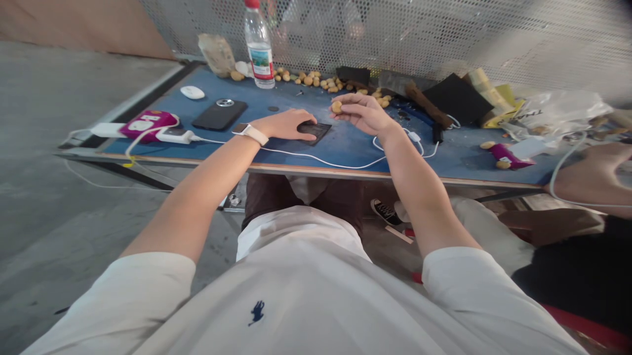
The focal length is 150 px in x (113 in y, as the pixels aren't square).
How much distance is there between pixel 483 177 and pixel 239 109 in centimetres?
70.0

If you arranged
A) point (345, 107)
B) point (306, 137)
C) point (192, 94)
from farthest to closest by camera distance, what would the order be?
point (192, 94) > point (306, 137) > point (345, 107)

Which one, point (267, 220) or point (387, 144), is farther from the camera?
point (267, 220)

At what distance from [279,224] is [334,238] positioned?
161mm

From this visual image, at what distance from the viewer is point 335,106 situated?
1.040ft

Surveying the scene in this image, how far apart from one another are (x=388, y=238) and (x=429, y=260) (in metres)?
0.938

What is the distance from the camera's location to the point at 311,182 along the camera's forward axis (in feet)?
3.965

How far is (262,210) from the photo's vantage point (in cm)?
51.0

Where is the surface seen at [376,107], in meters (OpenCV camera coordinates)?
(0.132, -0.199, 0.318)

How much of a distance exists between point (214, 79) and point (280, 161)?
48.3cm

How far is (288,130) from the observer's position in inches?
13.90

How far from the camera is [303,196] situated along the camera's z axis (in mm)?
1174

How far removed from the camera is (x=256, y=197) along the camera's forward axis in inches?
21.49

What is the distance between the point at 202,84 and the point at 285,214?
0.605 metres

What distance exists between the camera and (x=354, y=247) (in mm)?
395

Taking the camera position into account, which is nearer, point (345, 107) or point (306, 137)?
point (345, 107)

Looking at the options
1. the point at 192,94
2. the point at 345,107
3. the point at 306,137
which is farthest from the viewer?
the point at 192,94

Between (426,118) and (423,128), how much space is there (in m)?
0.072

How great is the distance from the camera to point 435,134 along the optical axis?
46.1 cm

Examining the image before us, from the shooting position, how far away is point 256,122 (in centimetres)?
33.5

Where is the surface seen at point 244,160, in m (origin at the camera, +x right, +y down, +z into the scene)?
(-0.138, -0.050, 0.306)

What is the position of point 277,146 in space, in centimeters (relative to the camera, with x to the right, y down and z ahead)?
(-8.5, -10.6, 37.0)
